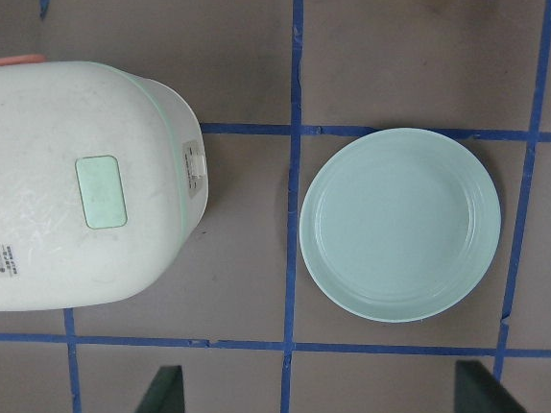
1. Depth estimate for the point at (247, 297), please. Use centimeters.
49.1 cm.
2. Where along the depth axis is the point at (1, 380), counting from the camera in centimeters?
52.5 cm.
3. Who's closer to the camera, the point at (539, 124) or the point at (56, 111)?
The point at (56, 111).
4. what depth is the point at (422, 57) at
Use centimeters.
42.9 cm.
5. In the actual world, the point at (1, 380) is how far from the point at (422, 57) in centimeters?
59.1 cm.
6. At what distance from the camera does the point at (251, 72) appear in centimeters?
43.9 cm.
7. depth of the point at (124, 63)
Use centimeters.
44.2 cm.
